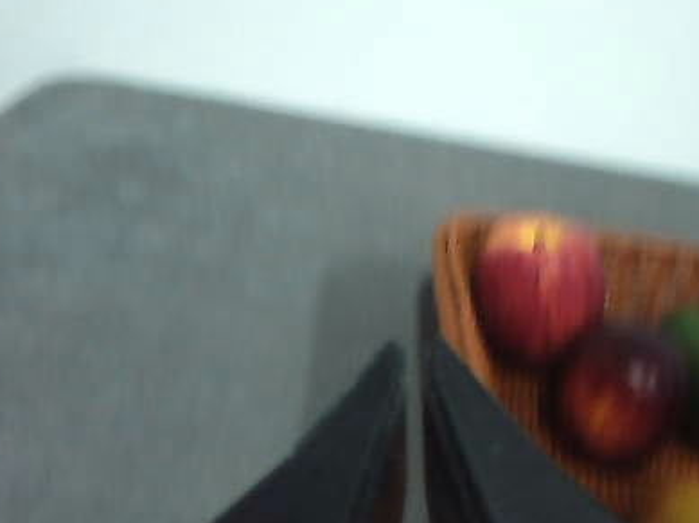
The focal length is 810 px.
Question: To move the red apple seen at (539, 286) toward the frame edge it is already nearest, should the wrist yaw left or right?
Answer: Left.

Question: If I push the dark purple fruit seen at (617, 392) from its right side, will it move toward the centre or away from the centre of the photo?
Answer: Toward the centre.

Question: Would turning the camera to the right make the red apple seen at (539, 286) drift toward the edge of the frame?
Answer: No.

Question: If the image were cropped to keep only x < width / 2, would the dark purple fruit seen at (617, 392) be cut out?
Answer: Yes.

